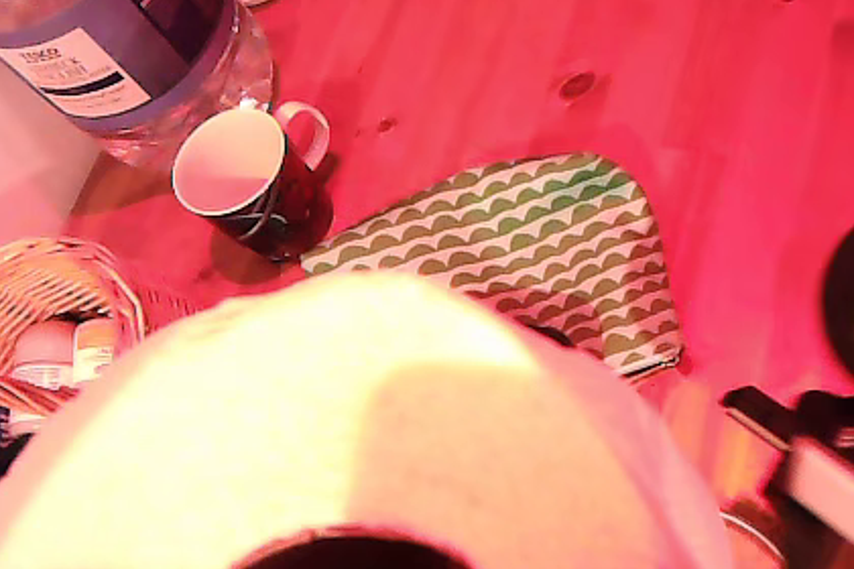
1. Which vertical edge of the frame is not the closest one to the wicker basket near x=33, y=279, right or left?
Right
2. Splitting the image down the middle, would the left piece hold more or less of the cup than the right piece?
More
